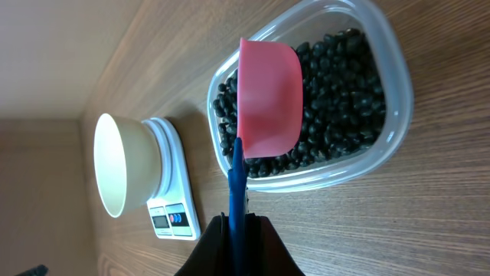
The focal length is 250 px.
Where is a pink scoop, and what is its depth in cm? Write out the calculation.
Position in the image: (269, 96)
Edge pixels: (237, 98), (302, 98)
Size in the image = 302 - 237 = 65 px
True size ≈ 3.4 cm
Depth = focal length * true size / size in the image = 250 * 3.4 / 65 = 13.1 cm
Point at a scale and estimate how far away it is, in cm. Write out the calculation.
Position in the image: (171, 204)
Edge pixels: (152, 118), (178, 239)
Size in the image = sqrt((178 - 152)^2 + (239 - 118)^2) = 124 px
True size ≈ 21.1 cm
Depth = focal length * true size / size in the image = 250 * 21.1 / 124 = 42.5 cm
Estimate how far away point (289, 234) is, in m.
0.272
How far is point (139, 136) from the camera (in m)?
0.375
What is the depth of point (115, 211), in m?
0.411
